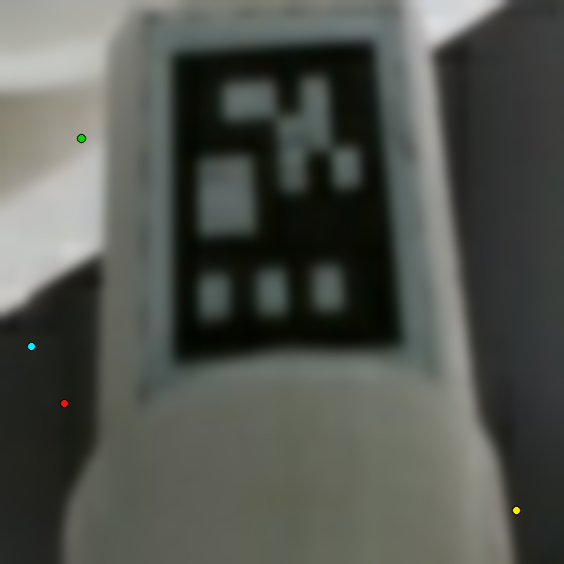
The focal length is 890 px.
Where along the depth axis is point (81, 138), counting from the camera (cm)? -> 21.7
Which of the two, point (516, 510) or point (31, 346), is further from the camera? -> point (516, 510)
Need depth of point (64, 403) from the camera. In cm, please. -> 29.8
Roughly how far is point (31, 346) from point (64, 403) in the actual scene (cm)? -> 2.1
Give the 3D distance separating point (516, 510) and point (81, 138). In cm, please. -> 25.8
